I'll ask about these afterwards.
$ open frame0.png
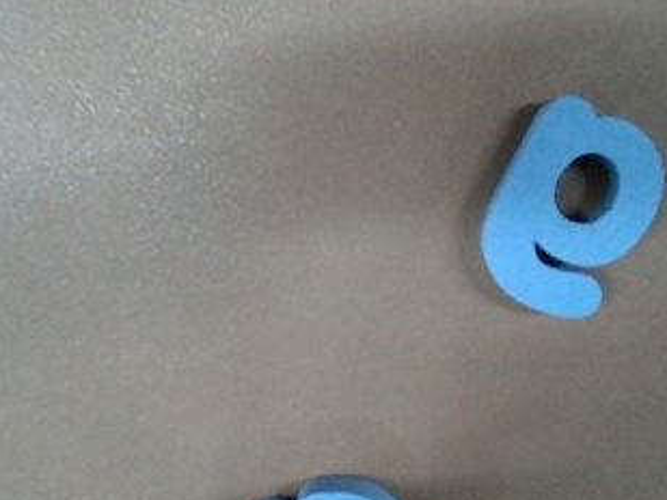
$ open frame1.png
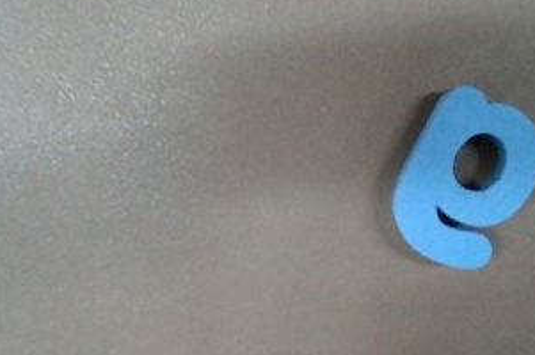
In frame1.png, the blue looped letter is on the right.
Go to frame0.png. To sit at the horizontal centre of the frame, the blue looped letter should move left.
